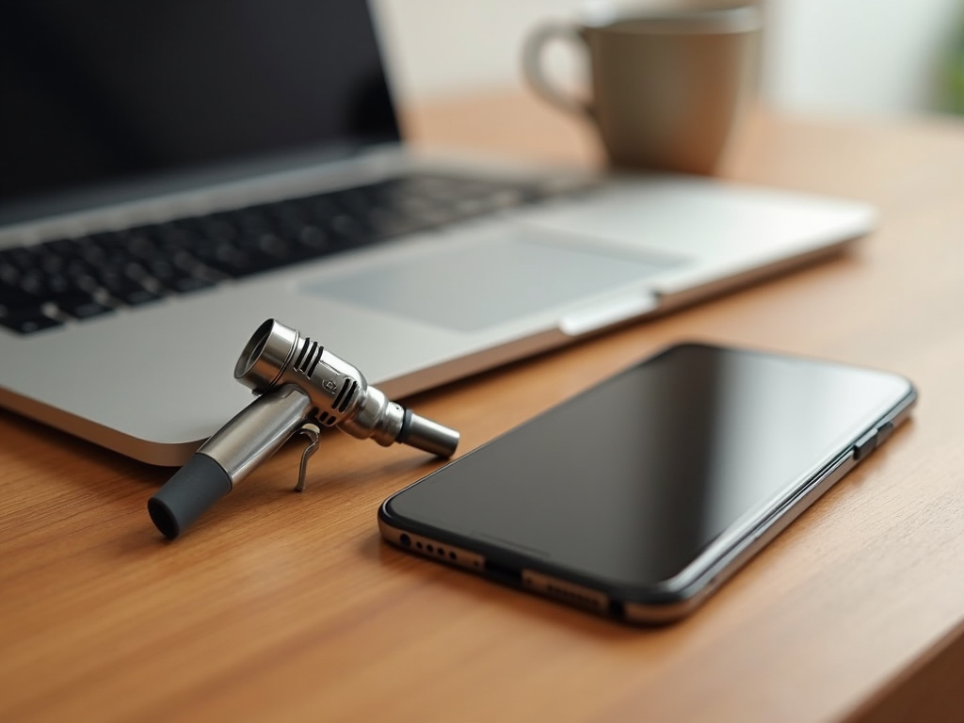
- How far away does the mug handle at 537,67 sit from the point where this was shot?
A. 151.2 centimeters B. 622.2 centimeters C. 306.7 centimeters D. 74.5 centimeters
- D.
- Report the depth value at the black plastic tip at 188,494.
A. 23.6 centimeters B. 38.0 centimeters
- B.
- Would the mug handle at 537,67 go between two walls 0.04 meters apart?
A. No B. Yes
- B.
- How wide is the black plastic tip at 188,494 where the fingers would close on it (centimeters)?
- 1.0 centimeters
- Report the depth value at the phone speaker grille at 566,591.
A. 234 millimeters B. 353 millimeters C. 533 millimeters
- B.
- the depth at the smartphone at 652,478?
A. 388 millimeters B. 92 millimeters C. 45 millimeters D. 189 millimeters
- A.
